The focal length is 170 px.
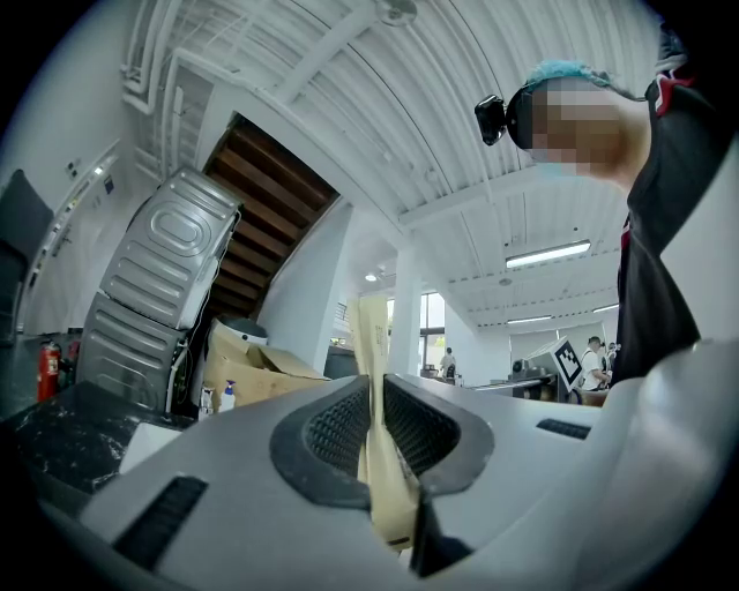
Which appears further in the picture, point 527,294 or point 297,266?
point 527,294

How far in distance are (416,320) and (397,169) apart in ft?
5.142

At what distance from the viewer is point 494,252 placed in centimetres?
227.4

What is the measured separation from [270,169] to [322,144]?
0.623 m

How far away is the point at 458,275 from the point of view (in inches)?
119.79

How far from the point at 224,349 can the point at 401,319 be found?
1.546 meters

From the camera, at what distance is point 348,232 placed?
5.156 ft

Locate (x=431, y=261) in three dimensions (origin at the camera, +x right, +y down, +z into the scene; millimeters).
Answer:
(946, -487, 2598)

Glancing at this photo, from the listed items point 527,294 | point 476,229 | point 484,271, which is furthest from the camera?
point 527,294

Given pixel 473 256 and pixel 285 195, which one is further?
pixel 473 256

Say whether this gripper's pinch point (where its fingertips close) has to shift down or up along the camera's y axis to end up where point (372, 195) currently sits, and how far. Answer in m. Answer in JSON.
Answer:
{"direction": "up", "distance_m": 1.002}

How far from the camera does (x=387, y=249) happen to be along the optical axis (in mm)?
2768

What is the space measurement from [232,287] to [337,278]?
169.7 centimetres

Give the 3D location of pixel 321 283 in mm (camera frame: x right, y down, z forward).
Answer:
(-415, -80, 1453)

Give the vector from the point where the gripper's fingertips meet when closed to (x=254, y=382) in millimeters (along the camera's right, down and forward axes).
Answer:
(-506, 336, 512)

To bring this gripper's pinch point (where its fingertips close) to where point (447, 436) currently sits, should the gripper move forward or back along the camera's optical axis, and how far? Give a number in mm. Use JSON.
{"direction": "back", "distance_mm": 52}

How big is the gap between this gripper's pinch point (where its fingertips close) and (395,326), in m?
1.778

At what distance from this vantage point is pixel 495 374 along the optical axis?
4.391 meters

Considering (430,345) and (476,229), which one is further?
(430,345)

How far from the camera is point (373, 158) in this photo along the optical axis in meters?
1.433

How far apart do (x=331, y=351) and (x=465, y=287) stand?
288.1cm

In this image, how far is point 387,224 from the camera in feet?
6.072

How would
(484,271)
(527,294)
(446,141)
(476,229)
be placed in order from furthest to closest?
(527,294)
(484,271)
(476,229)
(446,141)

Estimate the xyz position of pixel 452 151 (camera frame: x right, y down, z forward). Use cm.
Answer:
(73.8, -127.6, 123.3)

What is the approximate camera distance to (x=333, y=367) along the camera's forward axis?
4.418 ft

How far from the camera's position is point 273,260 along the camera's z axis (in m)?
2.072

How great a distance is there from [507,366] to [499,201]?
5.094 metres
